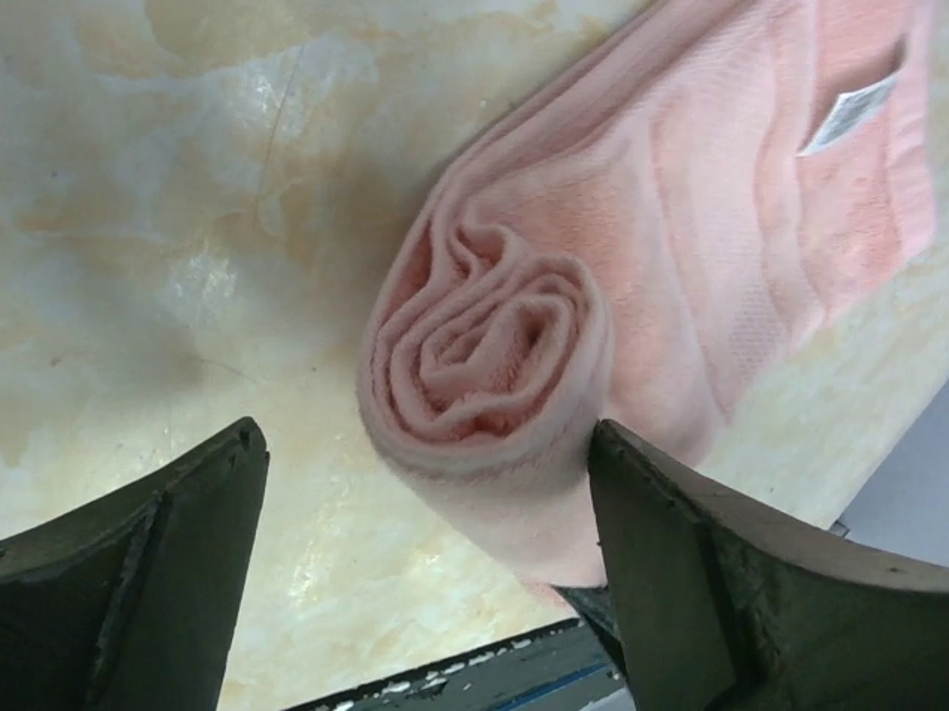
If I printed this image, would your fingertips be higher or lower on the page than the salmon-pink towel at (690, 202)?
Lower
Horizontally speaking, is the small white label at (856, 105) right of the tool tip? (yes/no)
Yes
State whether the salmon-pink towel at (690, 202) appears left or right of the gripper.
right
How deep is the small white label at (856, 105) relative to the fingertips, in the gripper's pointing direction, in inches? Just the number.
5.3
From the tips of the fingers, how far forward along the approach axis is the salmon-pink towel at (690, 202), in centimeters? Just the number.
8.7
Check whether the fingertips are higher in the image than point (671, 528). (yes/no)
Yes
